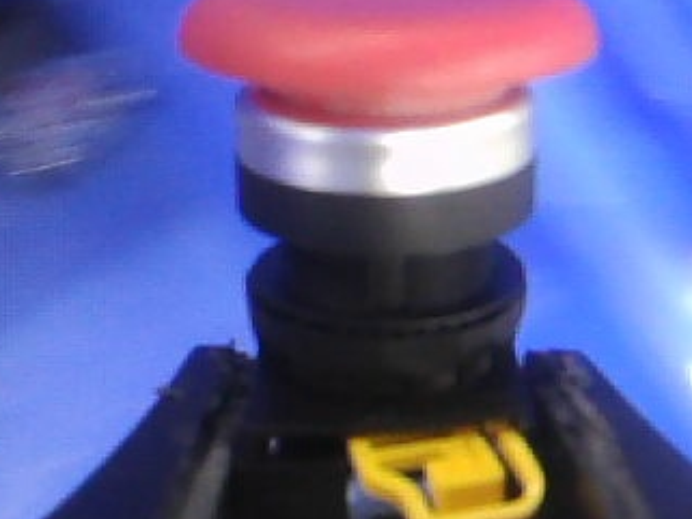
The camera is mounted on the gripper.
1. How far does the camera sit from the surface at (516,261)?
0.111 metres.
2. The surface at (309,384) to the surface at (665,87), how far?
0.124 metres.
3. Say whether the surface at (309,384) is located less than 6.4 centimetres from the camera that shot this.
No.
